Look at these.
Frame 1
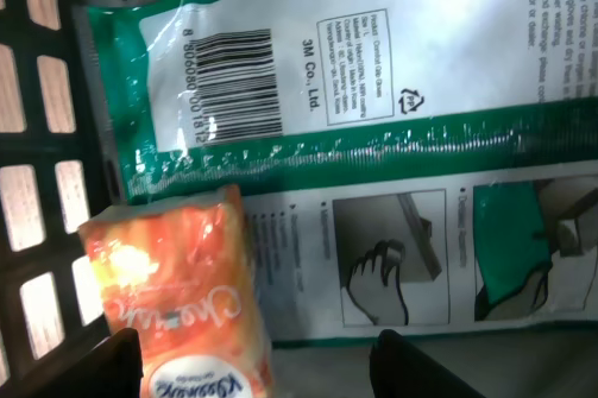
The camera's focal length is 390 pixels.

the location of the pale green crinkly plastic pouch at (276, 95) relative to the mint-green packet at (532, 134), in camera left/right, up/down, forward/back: 82mm left, 14mm up and 6mm forward
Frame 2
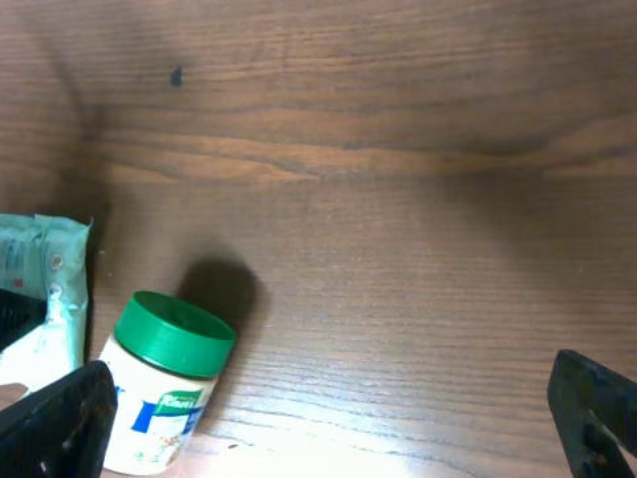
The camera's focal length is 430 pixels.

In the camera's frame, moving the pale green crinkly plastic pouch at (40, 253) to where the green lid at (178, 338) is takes 117mm right, 42mm down and 66mm back.
